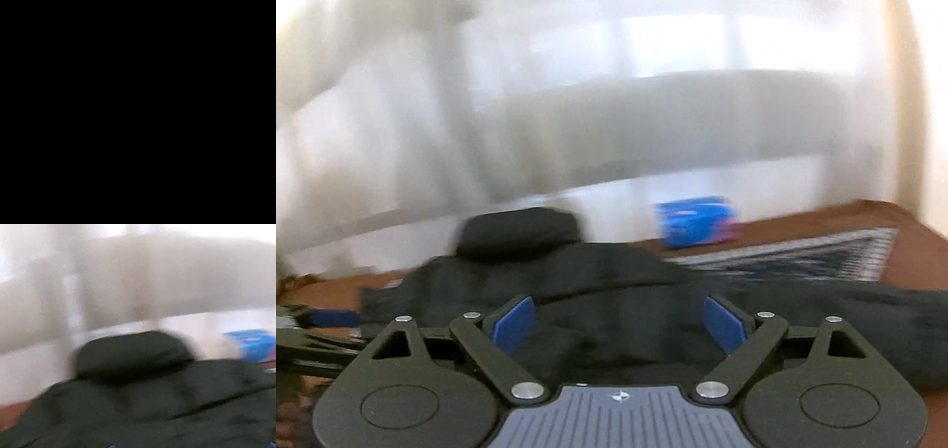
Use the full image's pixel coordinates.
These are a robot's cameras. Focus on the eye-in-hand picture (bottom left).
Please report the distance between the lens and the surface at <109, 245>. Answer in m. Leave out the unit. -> 0.473
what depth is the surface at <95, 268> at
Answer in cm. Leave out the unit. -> 48.4
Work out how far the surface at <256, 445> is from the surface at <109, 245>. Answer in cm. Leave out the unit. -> 43.8
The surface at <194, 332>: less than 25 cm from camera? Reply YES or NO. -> NO
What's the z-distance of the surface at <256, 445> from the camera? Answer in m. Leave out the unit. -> 0.248
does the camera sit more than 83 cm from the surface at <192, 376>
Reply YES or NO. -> NO
